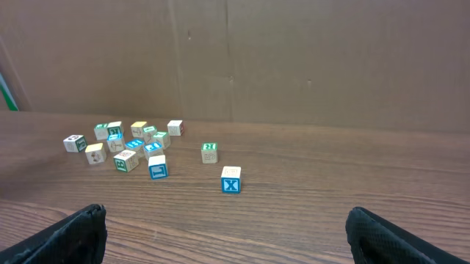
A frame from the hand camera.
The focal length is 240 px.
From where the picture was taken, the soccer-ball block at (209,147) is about 468 mm away.
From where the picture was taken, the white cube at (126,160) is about 445 mm away.
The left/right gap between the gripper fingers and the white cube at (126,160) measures 201 mm left.
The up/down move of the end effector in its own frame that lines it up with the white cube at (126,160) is 163 mm down.
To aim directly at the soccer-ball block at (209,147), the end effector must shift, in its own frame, down.
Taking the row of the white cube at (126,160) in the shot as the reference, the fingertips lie below it.
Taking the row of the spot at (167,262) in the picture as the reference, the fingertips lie above it.
